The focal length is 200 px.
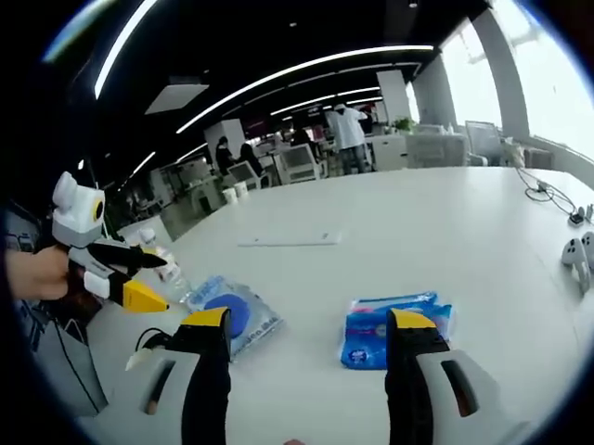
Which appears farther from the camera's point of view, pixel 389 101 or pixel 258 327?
pixel 389 101

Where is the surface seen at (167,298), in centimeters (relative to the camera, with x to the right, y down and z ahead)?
(-34.7, 18.3, 37.4)

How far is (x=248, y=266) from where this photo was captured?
43.4cm

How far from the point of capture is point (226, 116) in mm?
4828

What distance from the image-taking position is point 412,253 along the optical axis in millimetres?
326

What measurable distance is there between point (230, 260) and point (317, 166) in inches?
93.55

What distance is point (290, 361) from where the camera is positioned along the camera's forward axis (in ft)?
0.673

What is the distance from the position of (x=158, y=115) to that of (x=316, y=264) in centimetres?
471.3

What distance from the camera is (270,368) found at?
199 mm

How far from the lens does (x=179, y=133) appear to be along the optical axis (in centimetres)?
419.5

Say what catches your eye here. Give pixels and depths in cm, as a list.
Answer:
- blue tissue pack (368, 341): 19.6 cm

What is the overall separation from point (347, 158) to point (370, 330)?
2.792 metres

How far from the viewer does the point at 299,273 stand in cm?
37.0

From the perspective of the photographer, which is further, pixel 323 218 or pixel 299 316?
pixel 323 218

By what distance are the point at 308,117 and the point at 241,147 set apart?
126.9cm

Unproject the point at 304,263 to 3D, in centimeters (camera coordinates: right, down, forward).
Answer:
(-0.3, 7.7, 39.4)

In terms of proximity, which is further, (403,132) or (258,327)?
(403,132)

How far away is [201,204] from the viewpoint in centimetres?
442.3
